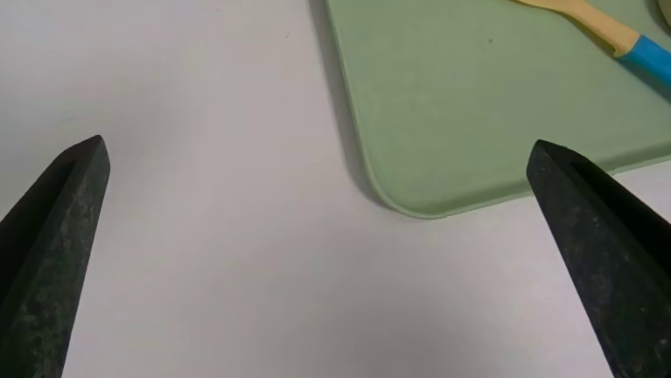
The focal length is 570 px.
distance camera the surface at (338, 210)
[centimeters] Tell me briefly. The distance from the camera to the surface at (338, 210) is 30.7 cm.
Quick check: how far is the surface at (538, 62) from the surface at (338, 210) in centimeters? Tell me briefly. The 3D distance between the surface at (538, 62) and the surface at (338, 210) comes to 13.9 cm.
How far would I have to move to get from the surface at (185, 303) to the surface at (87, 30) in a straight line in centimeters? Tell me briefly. The distance from the surface at (185, 303) to the surface at (87, 30) is 15.4 cm.
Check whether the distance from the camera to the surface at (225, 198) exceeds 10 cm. yes
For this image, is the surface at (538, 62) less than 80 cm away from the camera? yes
